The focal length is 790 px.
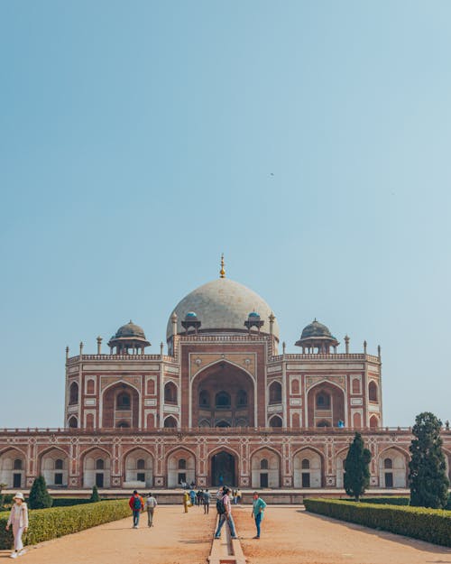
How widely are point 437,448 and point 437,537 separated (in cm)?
1410

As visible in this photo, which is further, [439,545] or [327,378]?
[327,378]

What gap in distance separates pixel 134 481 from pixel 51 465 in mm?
5100

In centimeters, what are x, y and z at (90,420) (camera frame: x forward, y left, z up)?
(5219, 889, -915)

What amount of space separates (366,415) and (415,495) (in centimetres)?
2347

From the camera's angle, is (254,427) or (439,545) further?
(254,427)

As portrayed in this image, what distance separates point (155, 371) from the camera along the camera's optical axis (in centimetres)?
5306

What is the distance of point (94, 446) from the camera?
4634 cm

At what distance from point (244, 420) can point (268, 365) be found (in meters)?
4.90

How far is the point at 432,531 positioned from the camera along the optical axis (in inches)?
695

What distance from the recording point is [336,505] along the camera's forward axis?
1071 inches

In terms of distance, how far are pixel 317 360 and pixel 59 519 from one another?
3569 centimetres

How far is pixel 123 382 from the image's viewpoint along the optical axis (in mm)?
52844

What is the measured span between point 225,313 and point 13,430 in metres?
19.1

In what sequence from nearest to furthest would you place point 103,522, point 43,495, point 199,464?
point 103,522 → point 43,495 → point 199,464

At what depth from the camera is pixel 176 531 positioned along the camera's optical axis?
2197 centimetres

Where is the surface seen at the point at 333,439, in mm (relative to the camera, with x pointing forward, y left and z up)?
(46812, -6372, -9278)

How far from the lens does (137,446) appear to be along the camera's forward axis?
46438mm

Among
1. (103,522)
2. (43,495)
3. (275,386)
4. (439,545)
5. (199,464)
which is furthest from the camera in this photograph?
(275,386)

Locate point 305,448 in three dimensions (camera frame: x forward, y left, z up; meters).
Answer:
(46.84, -4.72, -9.82)

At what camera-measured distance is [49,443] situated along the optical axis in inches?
1832

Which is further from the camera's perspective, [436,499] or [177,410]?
[177,410]

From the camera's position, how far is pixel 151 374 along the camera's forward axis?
53.0 metres
